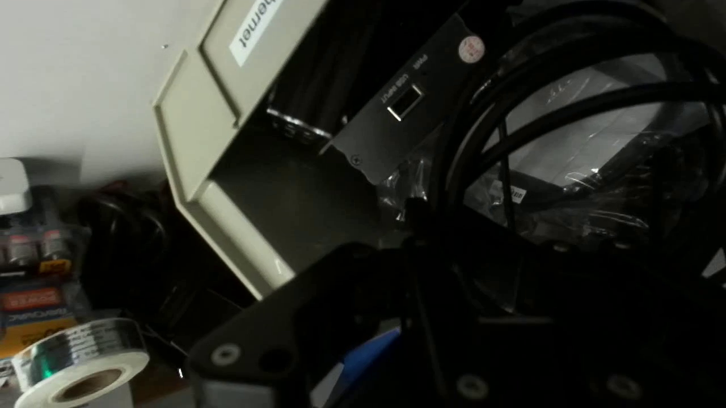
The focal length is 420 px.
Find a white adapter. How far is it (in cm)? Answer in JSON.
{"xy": [16, 200], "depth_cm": 22.0}
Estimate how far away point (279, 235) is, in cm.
18.8
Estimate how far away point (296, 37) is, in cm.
15.4
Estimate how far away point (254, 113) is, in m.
0.20
